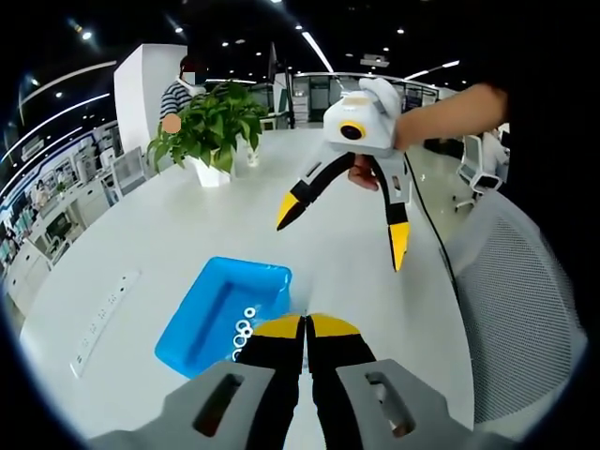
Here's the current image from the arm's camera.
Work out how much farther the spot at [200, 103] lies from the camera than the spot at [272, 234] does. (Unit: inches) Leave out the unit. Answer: 3.1
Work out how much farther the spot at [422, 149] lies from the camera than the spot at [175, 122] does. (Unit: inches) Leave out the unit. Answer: 145.0
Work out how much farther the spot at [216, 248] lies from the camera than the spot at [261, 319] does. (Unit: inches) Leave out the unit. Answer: 4.8
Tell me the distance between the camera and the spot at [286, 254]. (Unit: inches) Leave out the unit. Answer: 13.4
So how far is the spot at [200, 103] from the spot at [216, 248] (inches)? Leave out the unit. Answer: 18.2
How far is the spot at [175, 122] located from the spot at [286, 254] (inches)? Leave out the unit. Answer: 19.9
